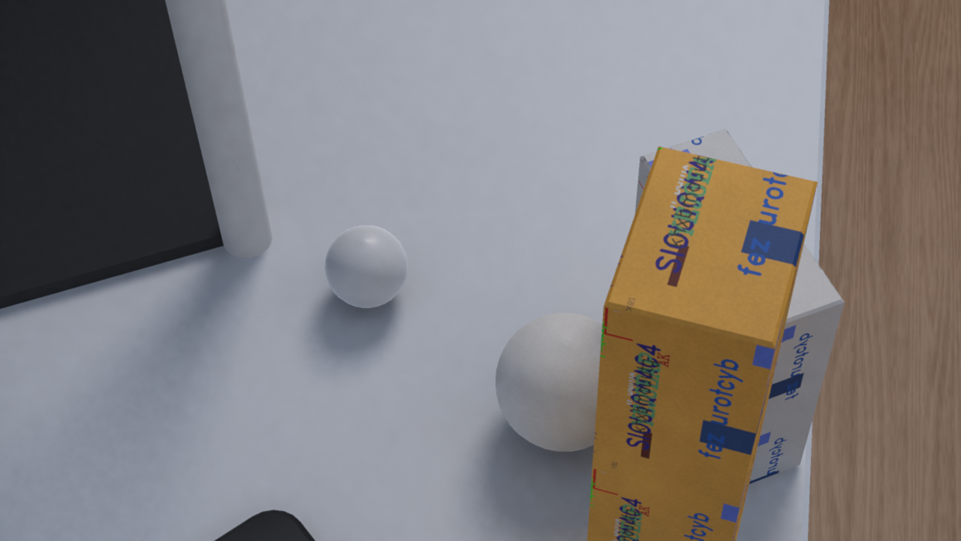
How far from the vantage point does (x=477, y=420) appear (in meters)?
0.510

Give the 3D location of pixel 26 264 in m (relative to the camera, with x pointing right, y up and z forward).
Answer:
(-0.155, 0.002, 0.545)

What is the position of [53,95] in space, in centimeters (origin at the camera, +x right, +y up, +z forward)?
(-15.9, 6.5, 59.3)

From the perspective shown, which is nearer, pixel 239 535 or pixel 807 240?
pixel 239 535

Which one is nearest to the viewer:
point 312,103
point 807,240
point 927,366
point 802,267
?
point 802,267

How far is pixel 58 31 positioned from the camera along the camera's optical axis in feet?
2.014

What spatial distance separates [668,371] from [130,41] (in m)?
0.341

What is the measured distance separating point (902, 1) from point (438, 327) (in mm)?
1194

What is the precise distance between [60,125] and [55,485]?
0.149 m

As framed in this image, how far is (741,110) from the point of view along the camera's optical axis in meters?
0.590

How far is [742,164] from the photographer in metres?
0.458

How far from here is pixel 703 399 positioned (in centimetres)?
34.1

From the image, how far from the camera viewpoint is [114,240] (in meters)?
0.550

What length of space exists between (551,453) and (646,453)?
0.454ft

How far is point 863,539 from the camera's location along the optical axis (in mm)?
1240

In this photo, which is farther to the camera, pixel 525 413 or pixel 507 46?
pixel 507 46

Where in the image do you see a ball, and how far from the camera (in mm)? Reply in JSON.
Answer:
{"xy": [366, 266], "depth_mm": 517}

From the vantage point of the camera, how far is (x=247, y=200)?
1.736 feet
